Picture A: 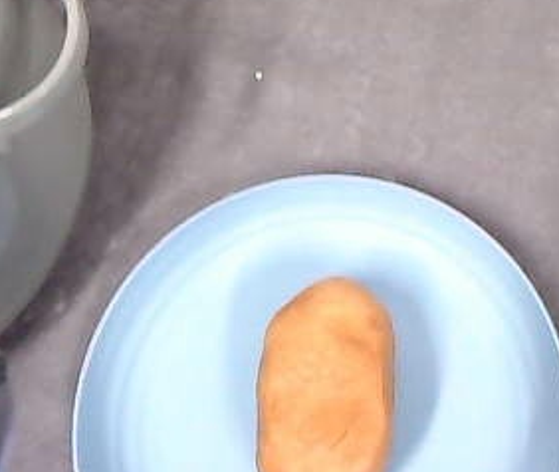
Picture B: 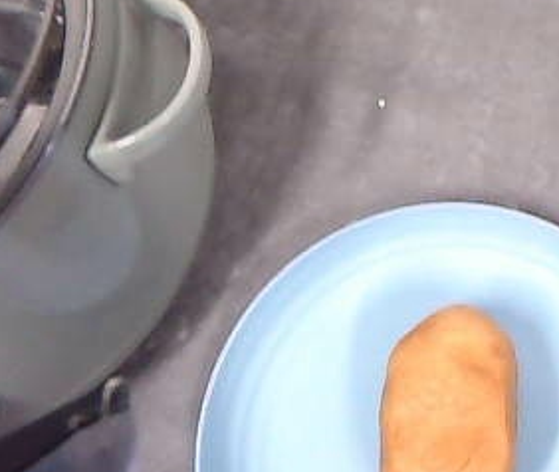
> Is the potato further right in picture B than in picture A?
yes
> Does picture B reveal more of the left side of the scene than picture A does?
yes
